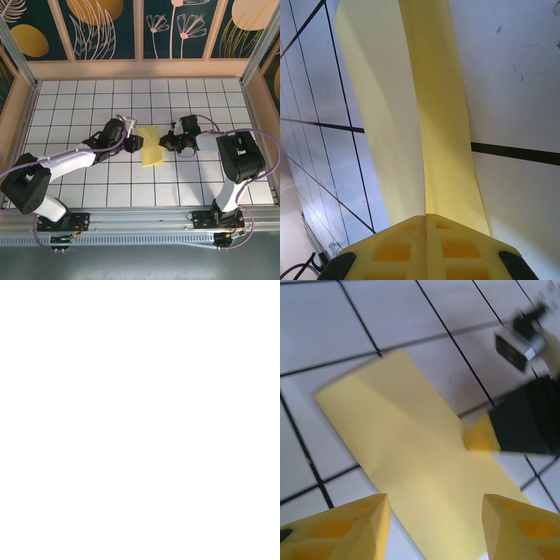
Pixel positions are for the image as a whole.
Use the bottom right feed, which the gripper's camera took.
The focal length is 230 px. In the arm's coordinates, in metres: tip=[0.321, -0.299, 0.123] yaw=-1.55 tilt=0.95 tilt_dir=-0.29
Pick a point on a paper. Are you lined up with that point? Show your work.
Paper: at (412, 455)
Spot straight below the gripper: (380, 515)
Error right in the image ≈ 0.025 m
Error up in the image ≈ 0.053 m
Image right, in the arm's axes = (cos(yaw), sin(yaw)) = (cos(-1.55), sin(-1.55)) = (0.021, -1.000)
Image up, in the arm's axes = (-sin(yaw), cos(yaw)) = (1.000, 0.021)
Move = error right × image right + error up × image up = 0.025 × (0.021, -1.000) + 0.053 × (1.000, 0.021) = (0.054, -0.024) m
Target = tip + move = (0.321, -0.299) + (0.054, -0.024) = (0.375, -0.323) m
Distance to move = √(0.054² + (-0.024)²) = 0.059 m
Lined up (within 0.02 m)? 0.059 ≥ 0.02, so no
